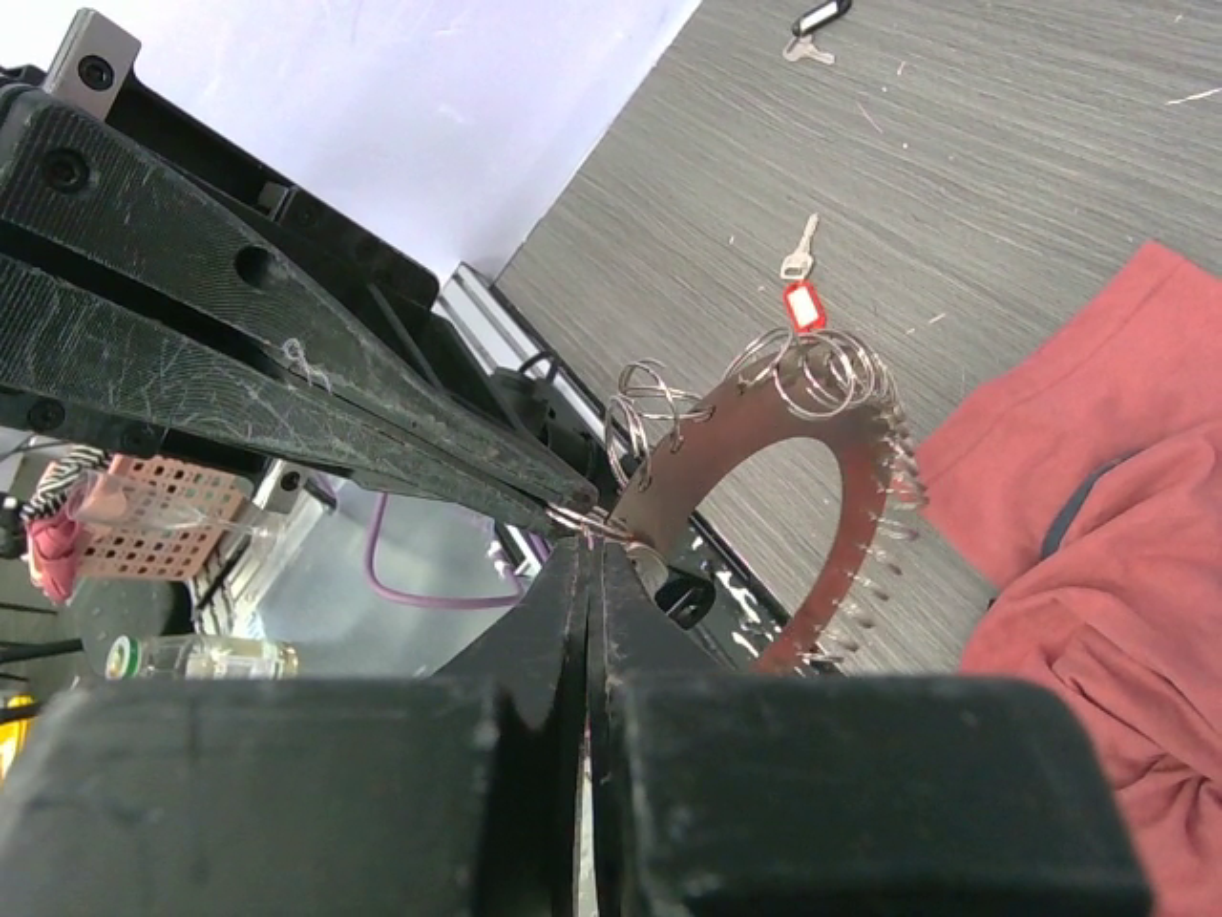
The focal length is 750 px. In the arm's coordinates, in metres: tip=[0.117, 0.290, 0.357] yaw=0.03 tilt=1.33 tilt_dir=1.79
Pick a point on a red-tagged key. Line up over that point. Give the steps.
Red-tagged key: pixel (804, 300)
Spot straight below the gripper: (982, 695)
Gap right in the image ~ -0.066 m
Gap up in the image ~ 0.272 m
Image right, in the arm's axes = (cos(yaw), sin(yaw)) = (cos(0.03), sin(0.03)) = (1.000, 0.030)
Image up, in the arm's axes = (-sin(yaw), cos(yaw)) = (-0.030, 1.000)
Move = gap right * image right + gap up * image up = -0.066 * (1.000, 0.030) + 0.272 * (-0.030, 1.000) = (-0.074, 0.270) m
Goal = tip + move = (0.117, 0.290) + (-0.074, 0.270) = (0.043, 0.560) m
Length of the move = sqrt((-0.074)**2 + 0.270**2) = 0.280 m
Lined up already (within 0.02 m)? 0.280 >= 0.02, so no
